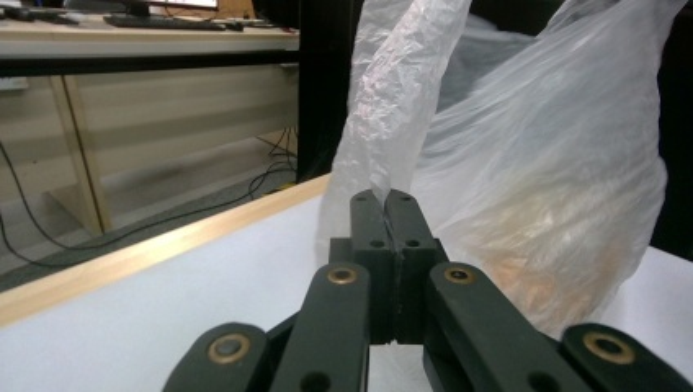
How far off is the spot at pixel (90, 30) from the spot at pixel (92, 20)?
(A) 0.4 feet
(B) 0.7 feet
(B) 0.7 feet
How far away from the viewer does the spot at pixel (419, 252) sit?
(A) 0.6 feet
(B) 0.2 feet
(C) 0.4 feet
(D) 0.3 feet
(D) 0.3 feet
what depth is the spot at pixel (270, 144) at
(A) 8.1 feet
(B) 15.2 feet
(A) 8.1 feet
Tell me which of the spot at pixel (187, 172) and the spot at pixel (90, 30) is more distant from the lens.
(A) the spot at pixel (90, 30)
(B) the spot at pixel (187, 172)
(B) the spot at pixel (187, 172)
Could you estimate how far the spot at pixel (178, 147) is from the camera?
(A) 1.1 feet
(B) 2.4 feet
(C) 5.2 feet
(C) 5.2 feet
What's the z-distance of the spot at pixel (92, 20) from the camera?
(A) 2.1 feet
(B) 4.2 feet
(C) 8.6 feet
(B) 4.2 feet
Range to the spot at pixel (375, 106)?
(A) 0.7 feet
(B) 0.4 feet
(B) 0.4 feet
